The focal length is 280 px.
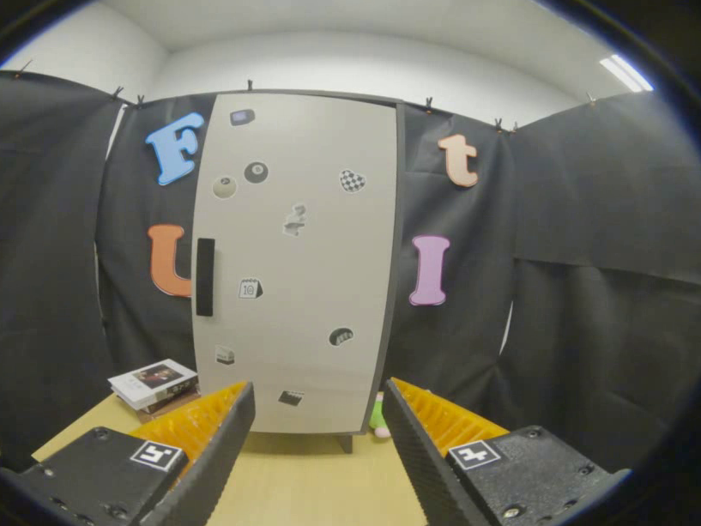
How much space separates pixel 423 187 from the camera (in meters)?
1.068

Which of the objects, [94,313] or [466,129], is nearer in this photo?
[94,313]

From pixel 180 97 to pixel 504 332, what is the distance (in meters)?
1.947

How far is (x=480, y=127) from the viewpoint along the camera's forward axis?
42.48 inches

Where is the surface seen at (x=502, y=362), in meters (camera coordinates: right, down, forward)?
(0.725, 0.505, 1.059)

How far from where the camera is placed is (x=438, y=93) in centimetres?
106.4

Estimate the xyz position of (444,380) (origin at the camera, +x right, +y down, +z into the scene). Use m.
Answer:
(0.454, 0.604, 1.111)

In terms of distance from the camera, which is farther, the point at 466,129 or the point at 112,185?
the point at 466,129

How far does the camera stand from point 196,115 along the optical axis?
86.9cm

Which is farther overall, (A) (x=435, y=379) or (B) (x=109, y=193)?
(A) (x=435, y=379)

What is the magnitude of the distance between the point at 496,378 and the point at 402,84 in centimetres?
166.3

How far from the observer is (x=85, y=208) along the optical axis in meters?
0.650

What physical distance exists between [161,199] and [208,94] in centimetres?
59.5

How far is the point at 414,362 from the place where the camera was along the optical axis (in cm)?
111.2

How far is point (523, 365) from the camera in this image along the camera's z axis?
929mm

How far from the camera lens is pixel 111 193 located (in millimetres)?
770

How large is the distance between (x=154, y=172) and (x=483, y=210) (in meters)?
1.410

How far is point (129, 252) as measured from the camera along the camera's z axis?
81.5 cm

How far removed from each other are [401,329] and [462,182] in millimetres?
766

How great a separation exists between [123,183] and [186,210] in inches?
13.74

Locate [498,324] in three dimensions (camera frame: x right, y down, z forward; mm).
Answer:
(691, 307, 1105)
